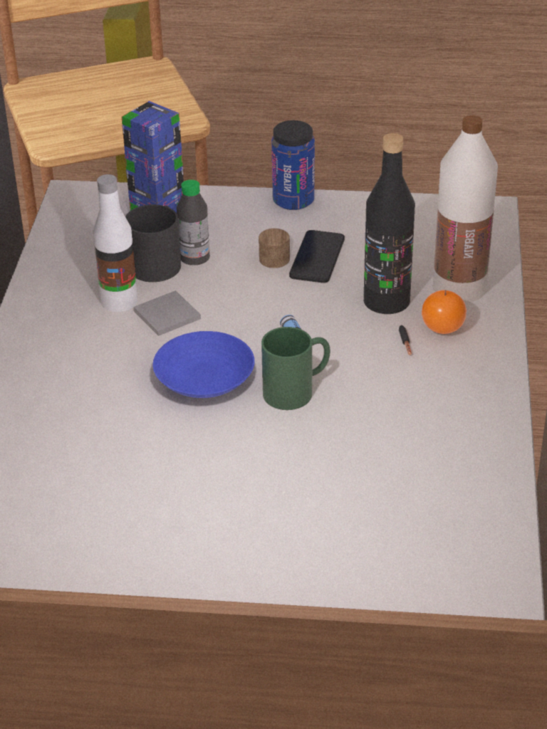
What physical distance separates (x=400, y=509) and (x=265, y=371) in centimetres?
30.1

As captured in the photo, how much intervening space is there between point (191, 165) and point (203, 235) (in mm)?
1875

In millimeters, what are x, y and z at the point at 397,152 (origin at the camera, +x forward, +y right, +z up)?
(2195, 186, 317)

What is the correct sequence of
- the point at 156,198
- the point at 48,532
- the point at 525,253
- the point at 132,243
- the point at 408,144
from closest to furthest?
1. the point at 48,532
2. the point at 132,243
3. the point at 156,198
4. the point at 525,253
5. the point at 408,144

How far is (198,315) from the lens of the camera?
2.343 meters

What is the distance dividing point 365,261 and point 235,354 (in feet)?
0.859

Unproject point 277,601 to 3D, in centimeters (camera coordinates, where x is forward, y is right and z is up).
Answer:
(188.0, 0.5, -30.4)

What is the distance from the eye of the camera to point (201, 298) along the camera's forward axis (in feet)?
7.856

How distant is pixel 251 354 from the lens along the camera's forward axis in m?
2.225

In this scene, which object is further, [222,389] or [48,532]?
[222,389]

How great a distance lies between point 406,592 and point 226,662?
26.5cm

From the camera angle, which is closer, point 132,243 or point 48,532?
point 48,532

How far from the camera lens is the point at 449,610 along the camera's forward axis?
6.112 feet

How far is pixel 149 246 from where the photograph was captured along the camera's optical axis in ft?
7.833

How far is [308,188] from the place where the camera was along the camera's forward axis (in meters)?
2.574

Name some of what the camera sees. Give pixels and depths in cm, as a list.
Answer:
- jar (293, 164): 253.1 cm
- plug (404, 338): 228.4 cm

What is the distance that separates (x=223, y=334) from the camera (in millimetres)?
2264

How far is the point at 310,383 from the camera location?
216.8 centimetres
